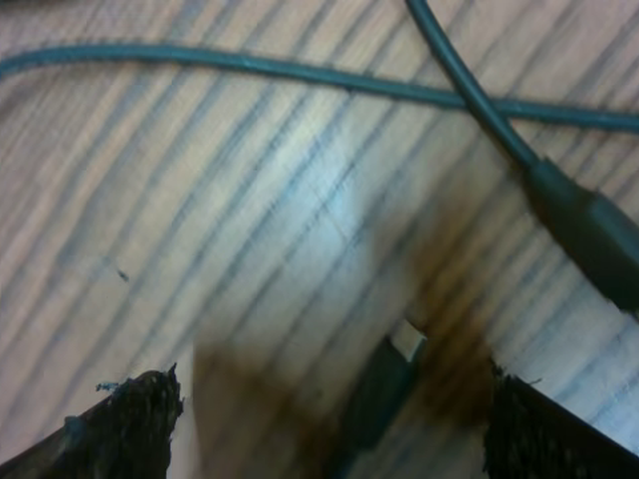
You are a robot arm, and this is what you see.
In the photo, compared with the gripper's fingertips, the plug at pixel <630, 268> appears higher.
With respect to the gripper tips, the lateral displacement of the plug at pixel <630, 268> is 6 centimetres right.
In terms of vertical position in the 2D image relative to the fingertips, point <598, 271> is further up.
